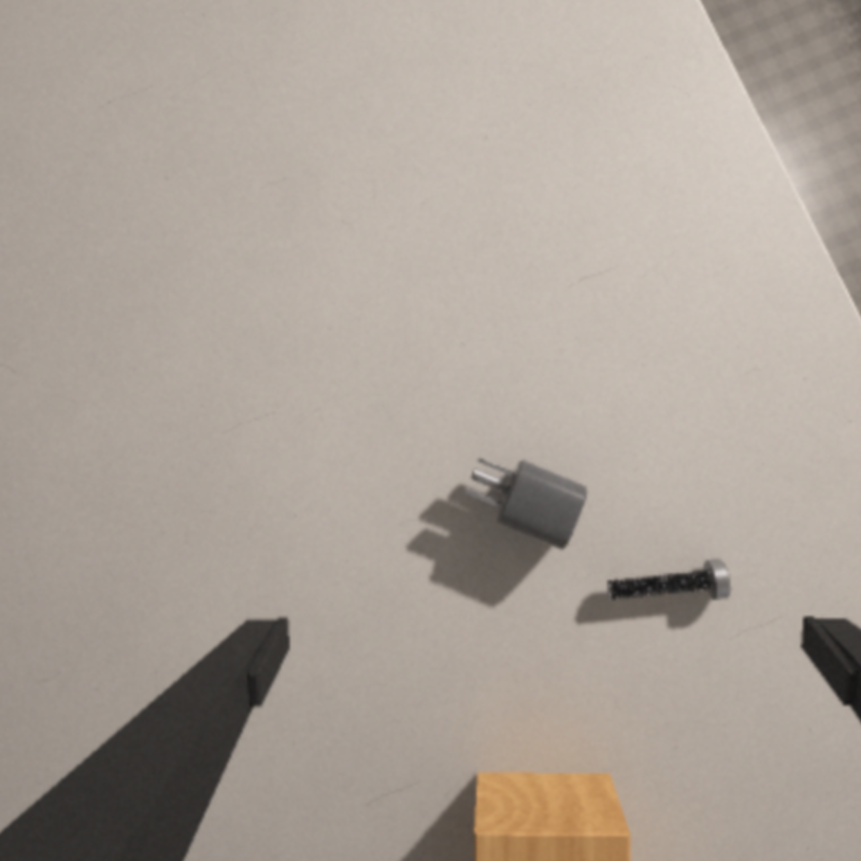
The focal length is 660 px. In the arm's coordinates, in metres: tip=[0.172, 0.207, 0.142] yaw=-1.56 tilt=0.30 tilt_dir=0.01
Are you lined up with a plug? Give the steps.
Plug: at (536, 502)
Spot straight below the gripper: (521, 537)
Offset right in the image ≈ 0.004 m
Offset up in the image ≈ 0.017 m
Image right, in the arm's axes = (cos(yaw), sin(yaw)) = (cos(-1.56), sin(-1.56)) = (0.011, -1.000)
Image up, in the arm's axes = (-sin(yaw), cos(yaw)) = (1.000, 0.011)
Move = offset right * image right + offset up * image up = 0.004 * (0.011, -1.000) + 0.017 * (1.000, 0.011) = (0.017, -0.004) m
New position = tip + move = (0.172, 0.207) + (0.017, -0.004) = (0.189, 0.203) m
Length of the move = sqrt(0.017^2 + (-0.004)^2) = 0.017 m
Lined up (within 0.02 m)? 0.017 < 0.02, so yes
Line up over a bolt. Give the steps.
Bolt: at (675, 583)
Spot straight below the gripper: (521, 537)
Offset right in the image ≈ 0.059 m
Offset up in the image ≈ -0.016 m
Image right, in the arm's axes = (cos(yaw), sin(yaw)) = (cos(-1.56), sin(-1.56)) = (0.011, -1.000)
Image up, in the arm's axes = (-sin(yaw), cos(yaw)) = (1.000, 0.011)
Move = offset right * image right + offset up * image up = 0.059 * (0.011, -1.000) + (-0.016) * (1.000, 0.011) = (-0.015, -0.059) m
New position = tip + move = (0.172, 0.207) + (-0.015, -0.059) = (0.157, 0.148) m
Length of the move = sqrt((-0.015)^2 + (-0.059)^2) = 0.061 m
Already lined up (within 0.02 m)? 0.061 >= 0.02, so no
